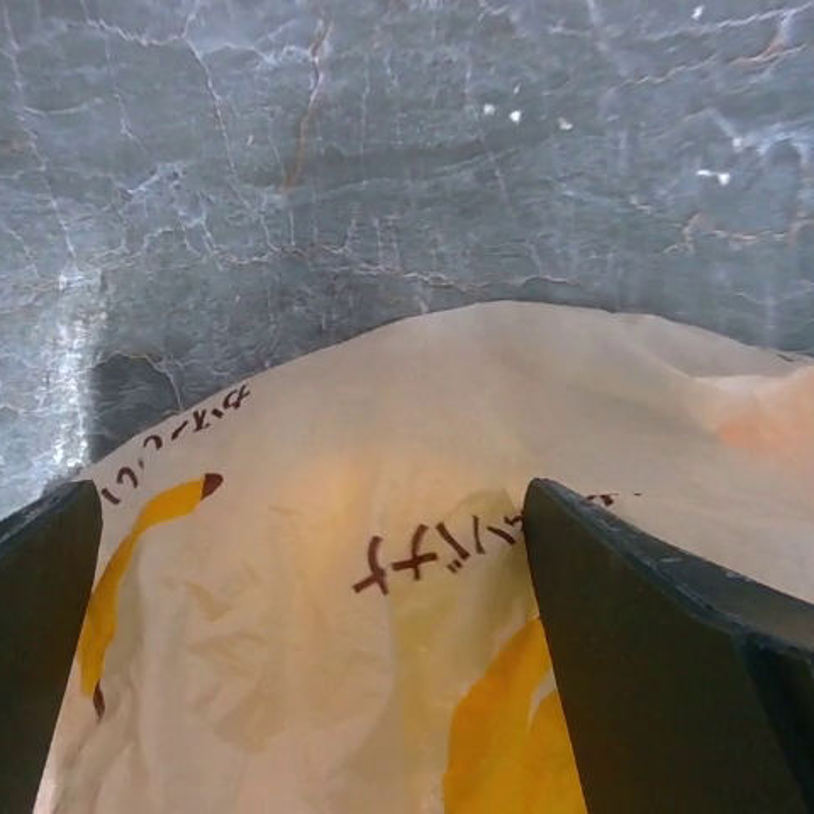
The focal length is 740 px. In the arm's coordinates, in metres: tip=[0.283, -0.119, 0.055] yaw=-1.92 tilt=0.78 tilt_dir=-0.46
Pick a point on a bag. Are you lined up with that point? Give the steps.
Bag: at (316, 670)
Going straight down, the gripper lands at: (310, 500)
Error right in the picture ~ -0.001 m
Error up in the picture ~ -0.028 m
Picture right, in the arm's axes = (cos(yaw), sin(yaw)) = (cos(-1.92), sin(-1.92)) = (-0.342, -0.940)
Picture up, in the arm's axes = (-sin(yaw), cos(yaw)) = (0.940, -0.342)
Move = error right * picture right + error up * picture up = -0.001 * (-0.342, -0.940) + (-0.028) * (0.940, -0.342) = (-0.026, 0.011) m
New position = tip + move = (0.283, -0.119) + (-0.026, 0.011) = (0.257, -0.108) m
Length of the move = sqrt((-0.026)**2 + 0.011**2) = 0.028 m
Lined up (within 0.02 m)? 0.028 >= 0.02, so no
